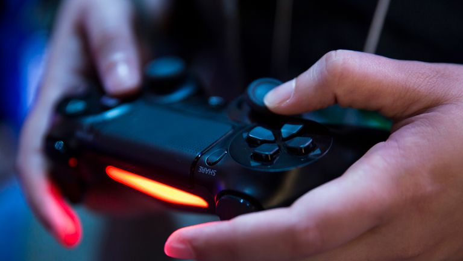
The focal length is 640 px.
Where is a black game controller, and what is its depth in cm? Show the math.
Location: (198, 147)
Opposite edges: (49, 135), (384, 139)
Apparent size = √((384 − 49)² + (139 − 135)²) = 335 px
Physical size ≈ 13.0 cm
Depth = focal length × physical size / apparent size = 640 × 13.0 / 335 = 24.8 cm
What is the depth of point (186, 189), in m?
0.239
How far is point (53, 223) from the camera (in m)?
0.308
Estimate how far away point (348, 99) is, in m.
0.230
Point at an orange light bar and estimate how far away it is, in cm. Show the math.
Location: (155, 188)
Opposite edges: (106, 170), (207, 205)
Apparent size = √((207 − 106)² + (205 − 170)²) = 107 px
Physical size ≈ 4.3 cm
Depth = focal length × physical size / apparent size = 640 × 4.3 / 107 = 25.7 cm
